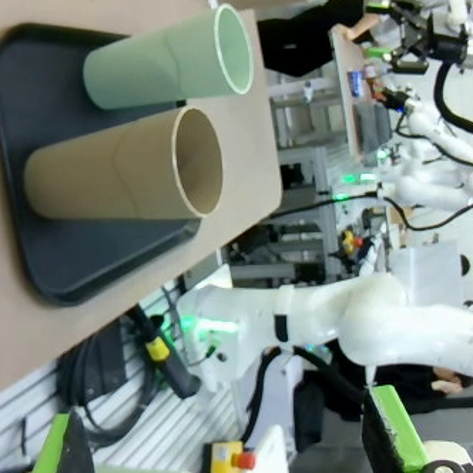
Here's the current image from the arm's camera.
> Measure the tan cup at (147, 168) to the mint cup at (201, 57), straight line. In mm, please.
about 140 mm
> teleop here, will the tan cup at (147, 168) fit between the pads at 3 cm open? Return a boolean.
false
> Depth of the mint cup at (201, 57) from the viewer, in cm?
about 44.3 cm
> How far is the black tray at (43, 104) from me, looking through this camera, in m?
about 0.463 m
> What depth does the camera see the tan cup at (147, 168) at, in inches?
about 14.2 in
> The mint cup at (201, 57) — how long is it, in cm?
about 17.1 cm
